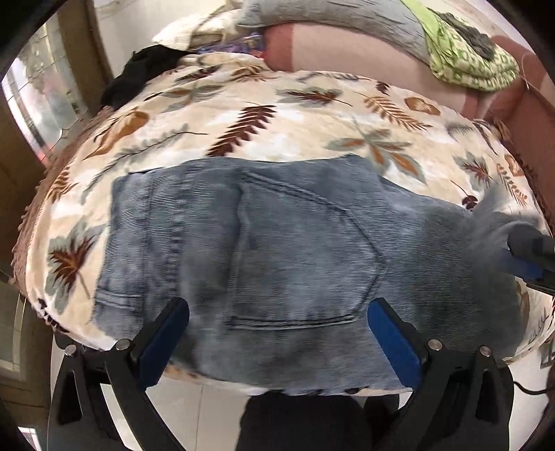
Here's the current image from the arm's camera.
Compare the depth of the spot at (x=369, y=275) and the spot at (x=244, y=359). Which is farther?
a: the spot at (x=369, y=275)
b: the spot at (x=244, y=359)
a
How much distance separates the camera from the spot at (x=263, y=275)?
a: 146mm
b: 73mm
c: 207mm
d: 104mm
a
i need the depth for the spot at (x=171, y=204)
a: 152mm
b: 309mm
a
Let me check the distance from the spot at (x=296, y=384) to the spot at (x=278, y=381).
13mm.
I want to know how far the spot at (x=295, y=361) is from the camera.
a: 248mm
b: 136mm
b
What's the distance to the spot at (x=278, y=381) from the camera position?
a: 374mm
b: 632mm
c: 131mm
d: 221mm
c
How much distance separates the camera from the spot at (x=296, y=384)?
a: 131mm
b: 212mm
a
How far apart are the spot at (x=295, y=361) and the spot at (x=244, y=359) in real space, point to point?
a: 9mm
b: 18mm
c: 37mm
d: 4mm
c
